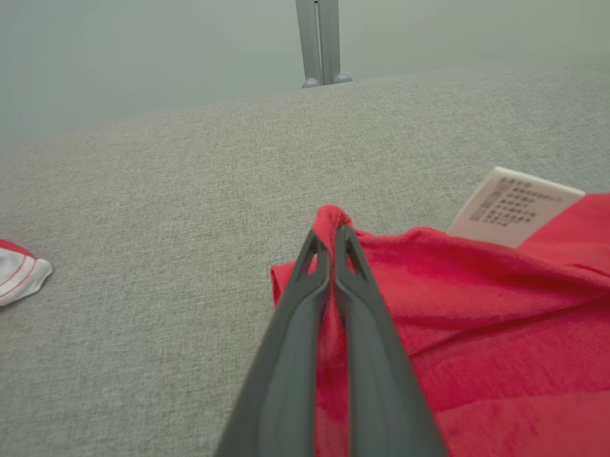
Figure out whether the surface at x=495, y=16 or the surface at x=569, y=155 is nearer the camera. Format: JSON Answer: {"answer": "surface at x=569, y=155"}
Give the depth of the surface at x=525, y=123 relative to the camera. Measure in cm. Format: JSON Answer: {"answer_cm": 22.1}
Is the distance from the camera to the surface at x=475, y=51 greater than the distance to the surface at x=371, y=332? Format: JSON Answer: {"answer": true}
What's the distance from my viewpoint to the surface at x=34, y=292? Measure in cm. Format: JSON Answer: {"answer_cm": 17.5}
